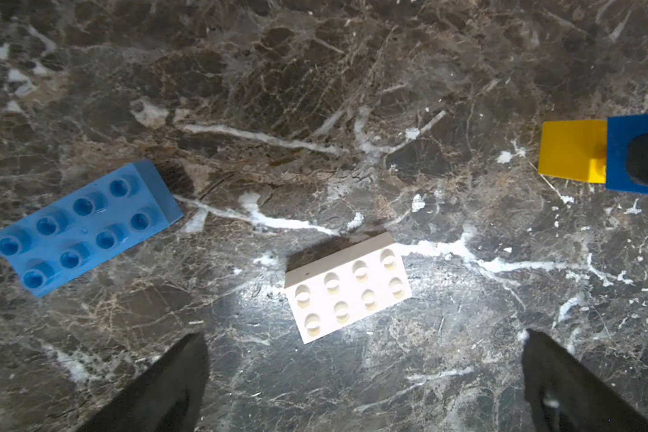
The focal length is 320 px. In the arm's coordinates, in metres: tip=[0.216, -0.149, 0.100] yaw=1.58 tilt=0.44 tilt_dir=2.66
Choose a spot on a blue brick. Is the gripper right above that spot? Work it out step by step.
Blue brick: at (120, 209)
Spot straight below the gripper: (333, 260)
Offset right in the picture ~ -0.098 m
Offset up in the picture ~ 0.031 m
Picture right, in the arm's axes = (cos(yaw), sin(yaw)) = (cos(1.58), sin(1.58)) = (-0.009, 1.000)
Picture up, in the arm's axes = (-sin(yaw), cos(yaw)) = (-1.000, -0.009)
Move = offset right * picture right + offset up * picture up = -0.098 * (-0.009, 1.000) + 0.031 * (-1.000, -0.009) = (-0.030, -0.098) m
Goal = tip + move = (0.216, -0.149) + (-0.030, -0.098) = (0.186, -0.247) m
Length of the move = sqrt((-0.030)**2 + (-0.098)**2) = 0.102 m
Lined up (within 0.02 m)? 0.102 >= 0.02, so no
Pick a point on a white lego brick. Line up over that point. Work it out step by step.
White lego brick: at (356, 282)
Spot straight below the gripper: (333, 260)
Offset right in the picture ~ 0.012 m
Offset up in the picture ~ -0.010 m
Picture right, in the arm's axes = (cos(yaw), sin(yaw)) = (cos(1.58), sin(1.58)) = (-0.009, 1.000)
Picture up, in the arm's axes = (-sin(yaw), cos(yaw)) = (-1.000, -0.009)
Move = offset right * picture right + offset up * picture up = 0.012 * (-0.009, 1.000) + (-0.010) * (-1.000, -0.009) = (0.010, 0.012) m
Goal = tip + move = (0.216, -0.149) + (0.010, 0.012) = (0.226, -0.137) m
Length of the move = sqrt(0.010**2 + 0.012**2) = 0.016 m
Lined up already (within 0.02 m)? 0.016 < 0.02, so yes
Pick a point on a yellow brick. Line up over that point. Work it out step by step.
Yellow brick: at (573, 142)
Spot straight below the gripper: (333, 260)
Offset right in the picture ~ 0.136 m
Offset up in the picture ~ 0.060 m
Picture right, in the arm's axes = (cos(yaw), sin(yaw)) = (cos(1.58), sin(1.58)) = (-0.009, 1.000)
Picture up, in the arm's axes = (-sin(yaw), cos(yaw)) = (-1.000, -0.009)
Move = offset right * picture right + offset up * picture up = 0.136 * (-0.009, 1.000) + 0.060 * (-1.000, -0.009) = (-0.061, 0.135) m
Goal = tip + move = (0.216, -0.149) + (-0.061, 0.135) = (0.155, -0.014) m
Length of the move = sqrt((-0.061)**2 + 0.135**2) = 0.148 m
Lined up already (within 0.02 m)? 0.148 >= 0.02, so no
